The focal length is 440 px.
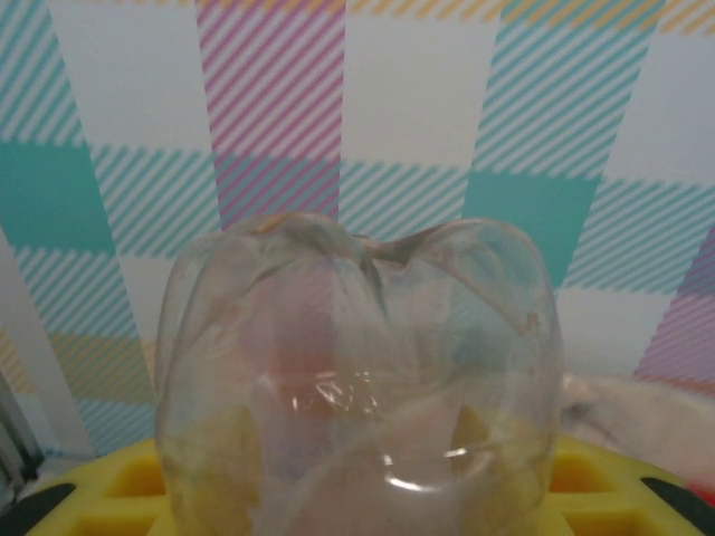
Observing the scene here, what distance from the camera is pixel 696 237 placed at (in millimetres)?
309

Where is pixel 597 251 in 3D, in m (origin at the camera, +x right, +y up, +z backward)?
(0.181, 0.013, -0.320)

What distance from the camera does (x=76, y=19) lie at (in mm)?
260

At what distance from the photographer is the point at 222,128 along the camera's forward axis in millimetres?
289

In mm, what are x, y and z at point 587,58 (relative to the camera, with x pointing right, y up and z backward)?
(138, 124, -255)

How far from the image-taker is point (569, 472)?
0.221 ft

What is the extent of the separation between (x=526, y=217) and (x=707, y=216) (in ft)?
0.40

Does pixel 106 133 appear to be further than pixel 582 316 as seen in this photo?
No

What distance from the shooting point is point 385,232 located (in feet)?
1.06

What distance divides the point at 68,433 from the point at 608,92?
0.58 metres

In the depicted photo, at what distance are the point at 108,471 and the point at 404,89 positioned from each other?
0.26 meters

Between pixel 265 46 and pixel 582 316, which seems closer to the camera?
pixel 265 46

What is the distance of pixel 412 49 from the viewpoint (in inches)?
10.15

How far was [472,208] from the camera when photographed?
30.8 centimetres

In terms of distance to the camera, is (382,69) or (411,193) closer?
(382,69)

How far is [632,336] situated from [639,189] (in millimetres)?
132

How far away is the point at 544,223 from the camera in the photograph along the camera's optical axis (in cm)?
31.1
